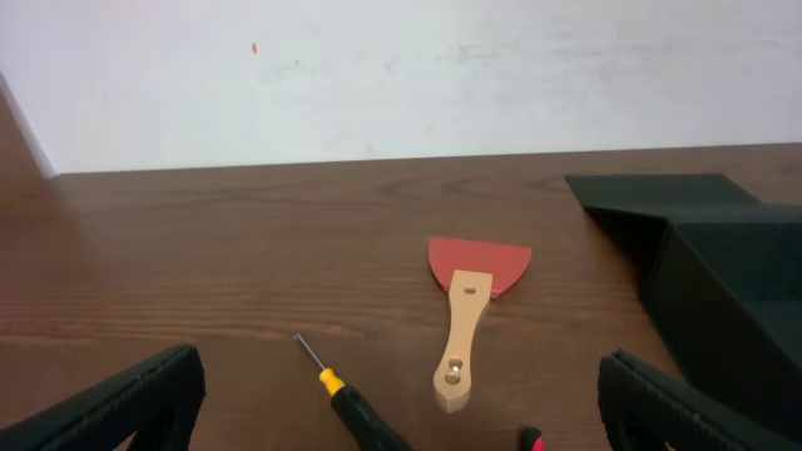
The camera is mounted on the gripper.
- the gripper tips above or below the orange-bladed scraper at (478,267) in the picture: below
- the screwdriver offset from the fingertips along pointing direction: 9.6cm
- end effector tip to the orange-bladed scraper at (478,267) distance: 27.6cm
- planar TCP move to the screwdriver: left 2.0cm and down 14.0cm
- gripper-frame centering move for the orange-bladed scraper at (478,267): right 6.6cm and down 12.0cm
